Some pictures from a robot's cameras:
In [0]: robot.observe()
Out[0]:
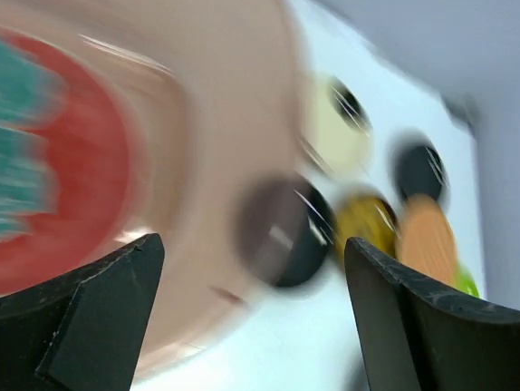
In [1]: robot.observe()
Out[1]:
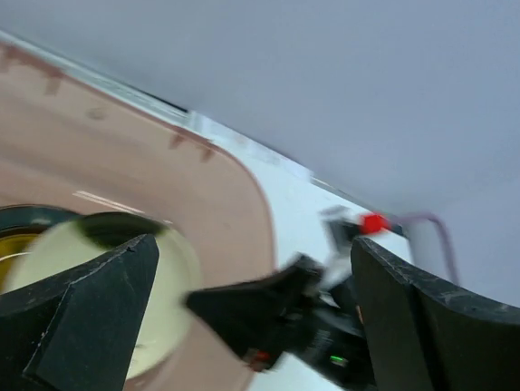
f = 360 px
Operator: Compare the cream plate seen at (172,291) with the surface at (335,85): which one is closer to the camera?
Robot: the cream plate seen at (172,291)
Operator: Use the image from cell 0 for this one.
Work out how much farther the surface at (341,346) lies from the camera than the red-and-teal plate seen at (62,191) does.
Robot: approximately 17.4 centimetres
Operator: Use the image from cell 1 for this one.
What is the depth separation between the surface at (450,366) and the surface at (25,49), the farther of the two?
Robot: approximately 44.9 centimetres
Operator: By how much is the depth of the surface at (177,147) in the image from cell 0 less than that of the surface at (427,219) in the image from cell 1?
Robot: 61.0 centimetres
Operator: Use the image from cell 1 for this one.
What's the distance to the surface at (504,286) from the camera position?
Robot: approximately 80.4 centimetres
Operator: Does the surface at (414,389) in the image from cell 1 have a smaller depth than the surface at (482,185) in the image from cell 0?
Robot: yes
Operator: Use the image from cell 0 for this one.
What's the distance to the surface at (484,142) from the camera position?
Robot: approximately 86.5 centimetres
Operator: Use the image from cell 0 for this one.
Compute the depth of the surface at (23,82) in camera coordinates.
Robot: approximately 32.0 centimetres
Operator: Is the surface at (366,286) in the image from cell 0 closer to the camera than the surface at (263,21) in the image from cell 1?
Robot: yes
